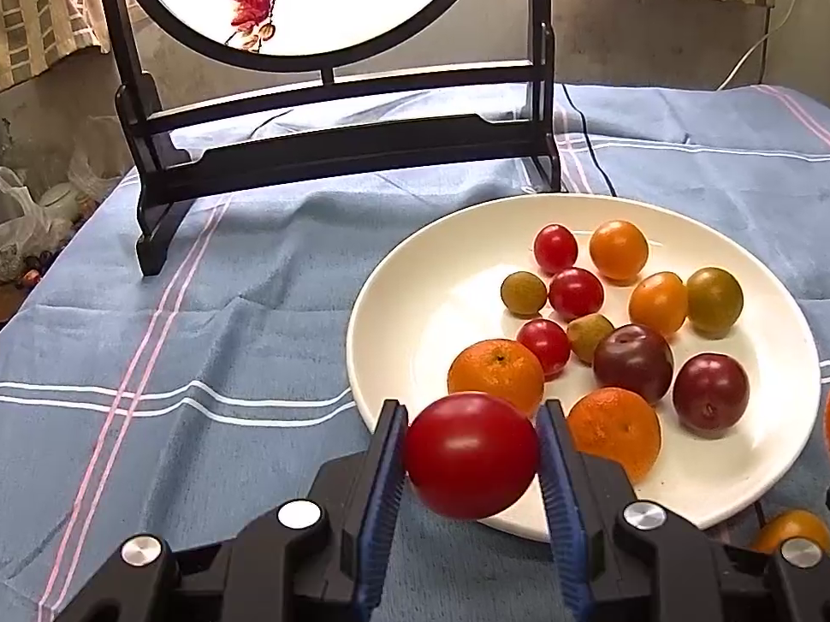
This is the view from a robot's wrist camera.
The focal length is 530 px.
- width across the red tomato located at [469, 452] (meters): 0.029
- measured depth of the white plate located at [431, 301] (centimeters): 31.6
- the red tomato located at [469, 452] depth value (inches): 4.1
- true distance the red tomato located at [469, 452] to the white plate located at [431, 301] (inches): 8.5
